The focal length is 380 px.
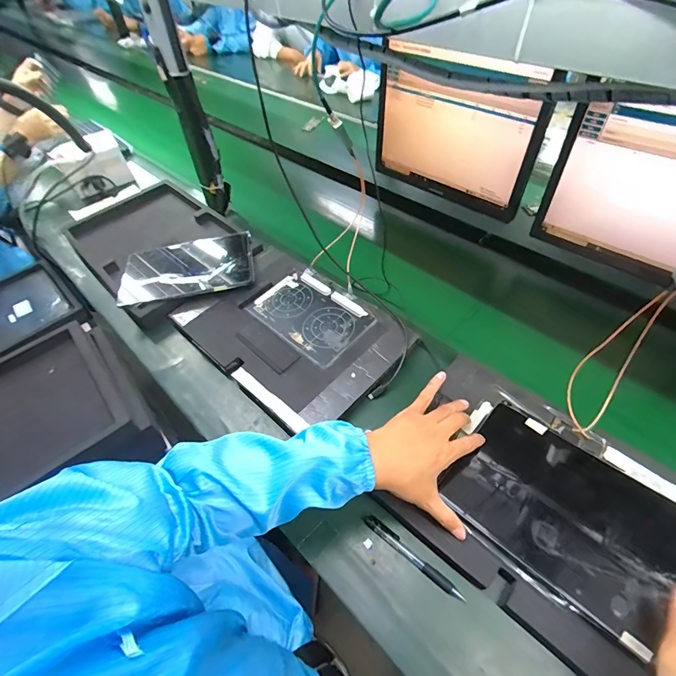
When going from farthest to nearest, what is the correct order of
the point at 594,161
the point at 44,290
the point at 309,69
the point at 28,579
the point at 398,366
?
1. the point at 309,69
2. the point at 44,290
3. the point at 594,161
4. the point at 398,366
5. the point at 28,579

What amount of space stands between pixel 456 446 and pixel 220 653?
12.28 inches

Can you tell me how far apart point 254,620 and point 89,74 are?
1.19m

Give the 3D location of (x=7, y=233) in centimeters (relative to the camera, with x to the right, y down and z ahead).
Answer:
(-71.5, -22.6, 81.6)

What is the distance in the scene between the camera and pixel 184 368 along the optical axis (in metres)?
0.61

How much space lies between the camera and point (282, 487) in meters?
0.38

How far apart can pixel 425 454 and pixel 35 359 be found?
23.45 inches

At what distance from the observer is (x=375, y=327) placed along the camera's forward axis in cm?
63.2

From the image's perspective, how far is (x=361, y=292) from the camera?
0.73 meters

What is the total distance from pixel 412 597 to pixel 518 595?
11.3cm

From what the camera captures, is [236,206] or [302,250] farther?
[302,250]

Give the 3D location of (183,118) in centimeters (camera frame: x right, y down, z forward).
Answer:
(-25.9, -36.9, 63.5)

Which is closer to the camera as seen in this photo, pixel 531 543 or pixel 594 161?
pixel 531 543

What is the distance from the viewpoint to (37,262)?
77.7 cm

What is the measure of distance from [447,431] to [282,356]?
0.28 metres

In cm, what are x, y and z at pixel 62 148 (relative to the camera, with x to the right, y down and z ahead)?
(-47.5, -32.6, 65.2)

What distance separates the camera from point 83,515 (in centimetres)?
28.3

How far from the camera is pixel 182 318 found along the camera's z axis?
0.66 m

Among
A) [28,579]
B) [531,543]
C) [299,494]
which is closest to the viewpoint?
[28,579]

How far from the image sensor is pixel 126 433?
20.80 inches

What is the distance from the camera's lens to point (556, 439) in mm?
497

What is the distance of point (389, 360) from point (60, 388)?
50.9 centimetres

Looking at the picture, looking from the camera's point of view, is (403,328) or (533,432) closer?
(533,432)
